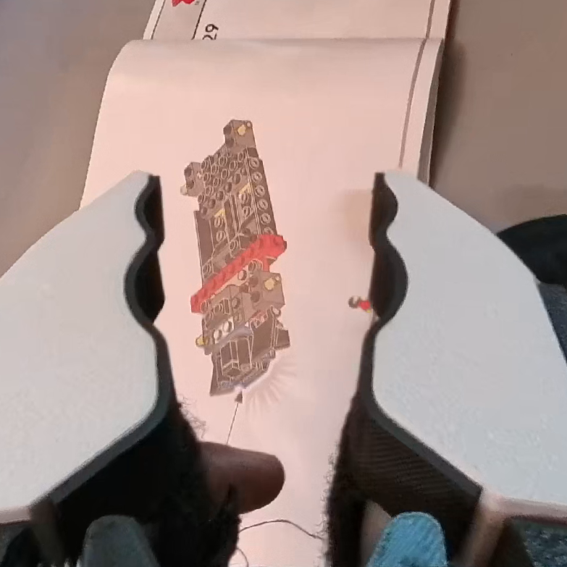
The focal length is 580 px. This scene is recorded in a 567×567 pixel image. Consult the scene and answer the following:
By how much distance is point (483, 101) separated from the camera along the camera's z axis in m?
0.192

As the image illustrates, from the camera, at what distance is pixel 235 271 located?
0.201 meters

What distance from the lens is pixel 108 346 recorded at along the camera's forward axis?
8.3cm

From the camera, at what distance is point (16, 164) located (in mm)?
246

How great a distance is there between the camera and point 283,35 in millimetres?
219

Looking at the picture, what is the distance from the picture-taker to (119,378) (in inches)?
3.09

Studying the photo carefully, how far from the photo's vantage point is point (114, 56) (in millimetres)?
245

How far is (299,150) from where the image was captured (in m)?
0.202
